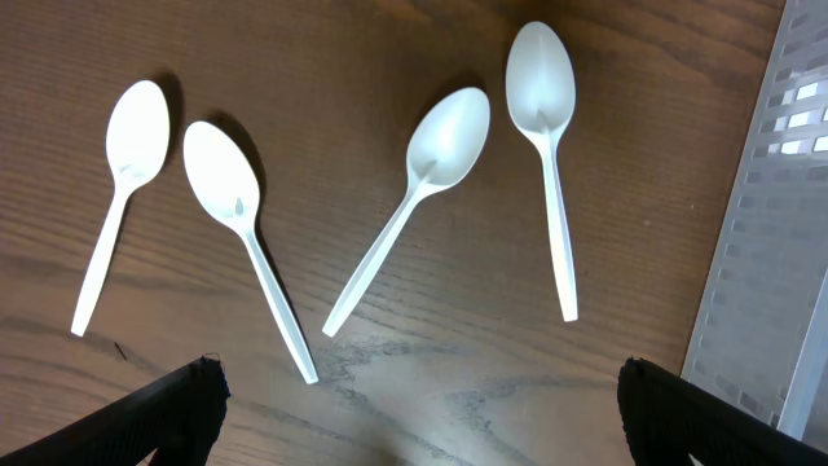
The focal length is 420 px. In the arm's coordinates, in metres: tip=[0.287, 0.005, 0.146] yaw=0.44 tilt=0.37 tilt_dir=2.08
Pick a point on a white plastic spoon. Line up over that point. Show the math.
White plastic spoon: at (449, 135)
Going straight down, the gripper lands at: (422, 268)
Error right in the image ≈ 0.014 m
Error up in the image ≈ 0.076 m
Image right, in the arm's axes = (cos(yaw), sin(yaw)) = (cos(0.44), sin(0.44)) = (0.905, 0.426)
Image up, in the arm's axes = (-sin(yaw), cos(yaw)) = (-0.426, 0.905)
Move = error right × image right + error up × image up = 0.014 × (0.905, 0.426) + 0.076 × (-0.426, 0.905) = (-0.020, 0.075) m
Goal = tip + move = (0.287, 0.005) + (-0.020, 0.075) = (0.267, 0.080) m
Length of the move = √((-0.020)² + 0.075²) = 0.078 m
Lined up already (within 0.02 m)? 0.078 ≥ 0.02, so no
